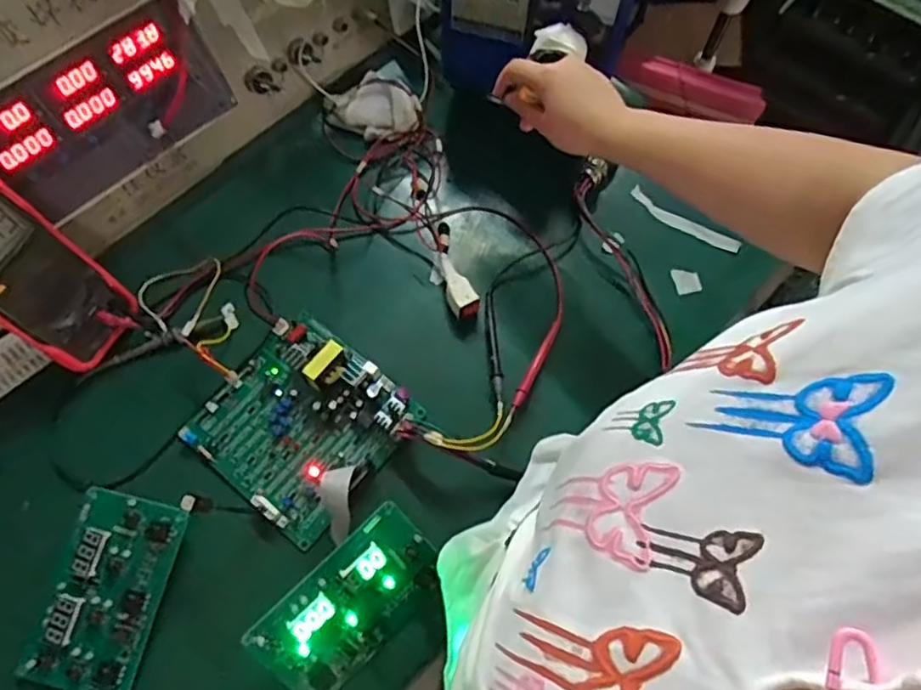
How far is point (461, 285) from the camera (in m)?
0.690
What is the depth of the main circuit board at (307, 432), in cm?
64.6
